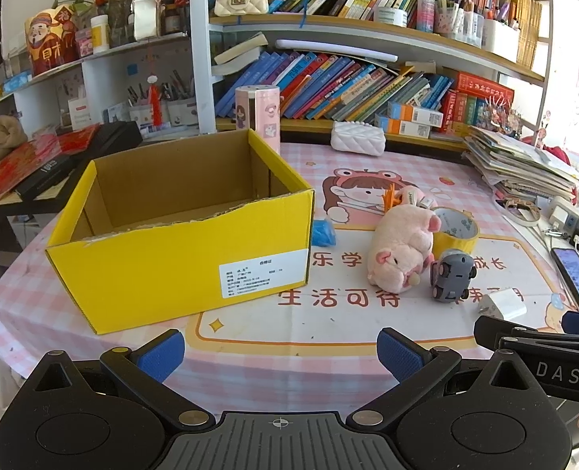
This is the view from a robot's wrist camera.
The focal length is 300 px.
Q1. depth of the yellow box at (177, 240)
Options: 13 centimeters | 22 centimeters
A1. 22 centimeters

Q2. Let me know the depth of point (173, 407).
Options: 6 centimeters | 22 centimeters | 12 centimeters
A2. 6 centimeters

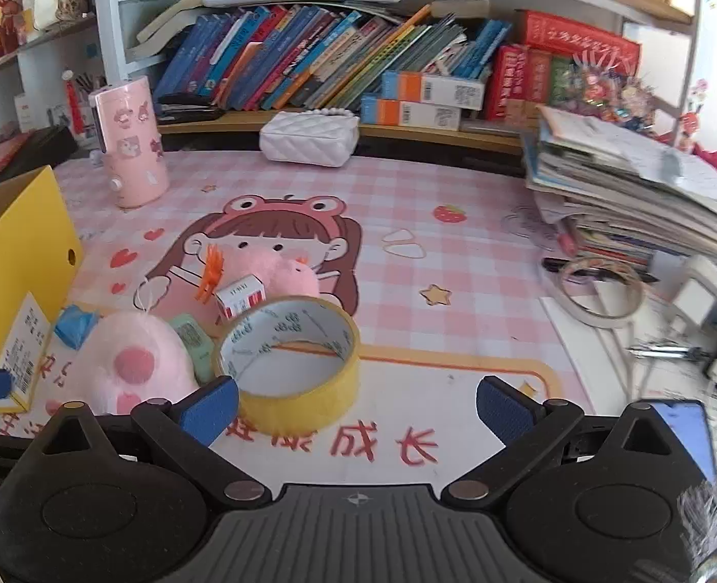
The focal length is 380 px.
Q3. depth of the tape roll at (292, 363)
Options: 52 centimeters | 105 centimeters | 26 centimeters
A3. 26 centimeters

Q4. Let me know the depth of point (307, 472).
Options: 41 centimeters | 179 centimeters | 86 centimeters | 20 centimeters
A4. 20 centimeters

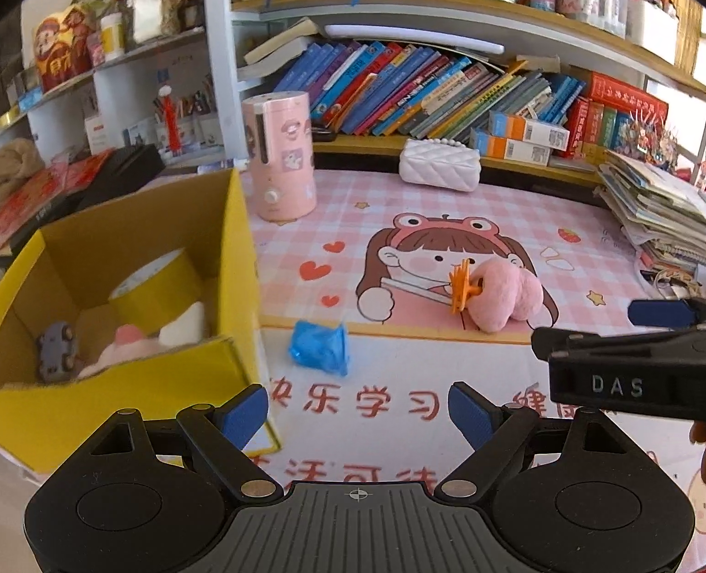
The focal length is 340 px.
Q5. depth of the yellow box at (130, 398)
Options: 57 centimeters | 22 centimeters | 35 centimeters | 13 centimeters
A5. 13 centimeters

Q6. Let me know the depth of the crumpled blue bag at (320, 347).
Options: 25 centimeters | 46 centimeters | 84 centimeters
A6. 25 centimeters

